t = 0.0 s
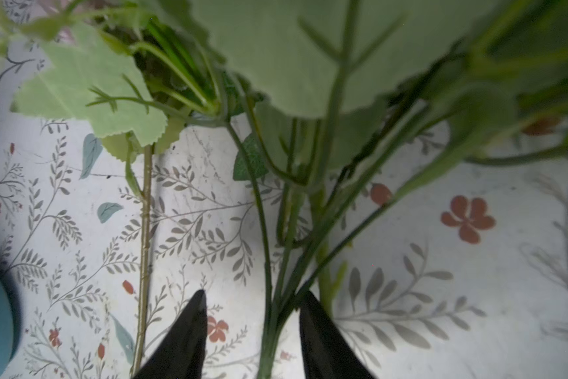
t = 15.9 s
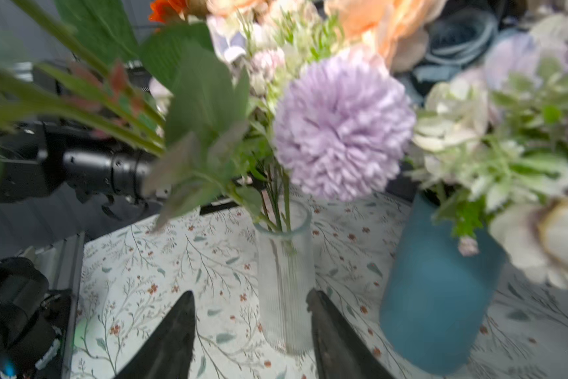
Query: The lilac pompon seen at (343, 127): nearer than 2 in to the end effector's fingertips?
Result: no
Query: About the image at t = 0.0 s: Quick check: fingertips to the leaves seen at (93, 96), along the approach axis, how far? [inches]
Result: around 1.3 in
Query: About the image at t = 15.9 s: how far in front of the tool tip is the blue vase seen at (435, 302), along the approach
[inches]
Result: around 3.4 in
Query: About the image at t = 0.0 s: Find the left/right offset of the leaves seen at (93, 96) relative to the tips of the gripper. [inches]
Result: left 2.5 in
